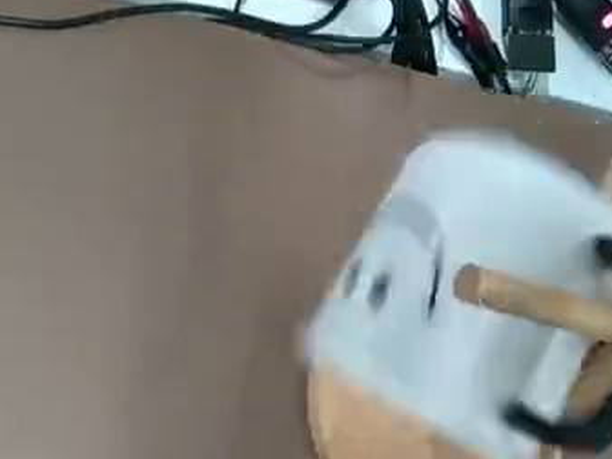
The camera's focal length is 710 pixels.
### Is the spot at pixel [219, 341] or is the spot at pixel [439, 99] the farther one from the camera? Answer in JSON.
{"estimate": "spot at pixel [439, 99]"}

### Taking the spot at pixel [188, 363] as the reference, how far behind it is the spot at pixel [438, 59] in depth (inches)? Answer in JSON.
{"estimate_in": 3.7}

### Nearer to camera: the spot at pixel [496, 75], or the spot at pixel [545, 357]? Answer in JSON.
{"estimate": "spot at pixel [545, 357]"}

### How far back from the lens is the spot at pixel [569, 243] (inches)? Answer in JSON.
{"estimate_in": 7.8}

